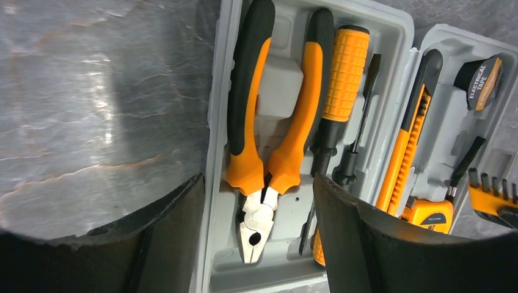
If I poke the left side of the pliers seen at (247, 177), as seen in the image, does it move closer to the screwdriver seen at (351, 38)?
Yes
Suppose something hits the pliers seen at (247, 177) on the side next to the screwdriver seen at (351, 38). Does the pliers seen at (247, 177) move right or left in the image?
Left
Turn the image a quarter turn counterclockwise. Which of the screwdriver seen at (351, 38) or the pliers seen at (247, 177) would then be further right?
The pliers
